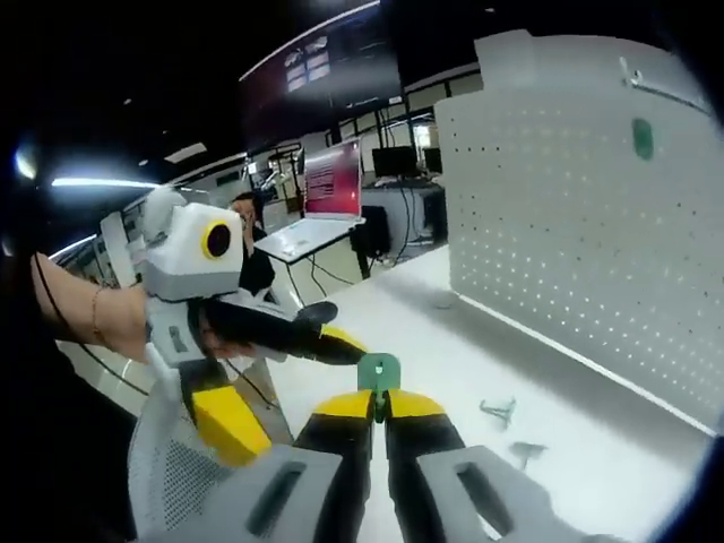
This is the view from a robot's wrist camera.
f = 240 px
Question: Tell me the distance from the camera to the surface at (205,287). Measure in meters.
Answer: Approx. 0.134 m

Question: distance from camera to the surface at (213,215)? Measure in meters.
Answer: Approx. 0.126 m

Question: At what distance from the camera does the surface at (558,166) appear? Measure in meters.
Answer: Approx. 0.201 m

